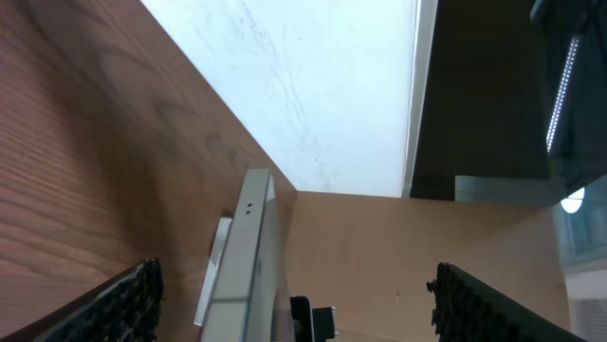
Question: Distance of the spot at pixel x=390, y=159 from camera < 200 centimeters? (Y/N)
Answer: Y

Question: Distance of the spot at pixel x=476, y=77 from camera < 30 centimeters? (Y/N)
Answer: N

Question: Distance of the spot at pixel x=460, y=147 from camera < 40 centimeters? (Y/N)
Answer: N

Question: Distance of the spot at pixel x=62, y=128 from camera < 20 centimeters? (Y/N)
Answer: N

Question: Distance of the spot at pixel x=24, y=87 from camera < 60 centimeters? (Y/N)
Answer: Y

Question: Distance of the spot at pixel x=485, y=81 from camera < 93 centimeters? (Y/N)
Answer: Y

